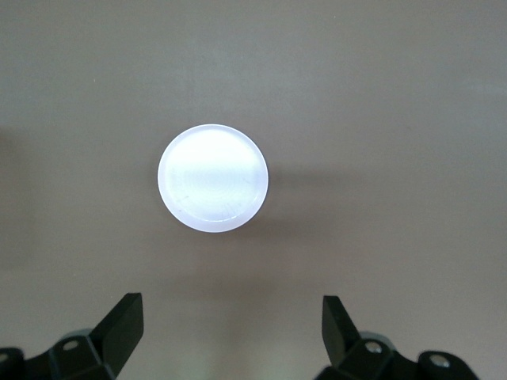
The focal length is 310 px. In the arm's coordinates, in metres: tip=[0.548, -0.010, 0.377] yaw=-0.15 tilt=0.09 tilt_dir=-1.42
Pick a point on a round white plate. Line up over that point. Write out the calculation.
Round white plate: pixel (211, 168)
Where the gripper would land: (241, 183)
Gap right in the picture ≈ -0.050 m
Gap up in the picture ≈ 0.028 m
Picture right, in the arm's axes = (cos(yaw), sin(yaw)) = (cos(-0.15), sin(-0.15)) = (0.989, -0.149)
Picture up, in the arm's axes = (-sin(yaw), cos(yaw)) = (0.149, 0.989)
Move = gap right × picture right + gap up × picture up = -0.050 × (0.989, -0.149) + 0.028 × (0.149, 0.989) = (-0.045, 0.035) m
Goal = tip + move = (0.548, -0.010) + (-0.045, 0.035) = (0.503, 0.025) m
Distance to move = √((-0.045)² + 0.035²) = 0.057 m
Lined up to begin with (within 0.02 m)? 0.057 ≥ 0.02, so no
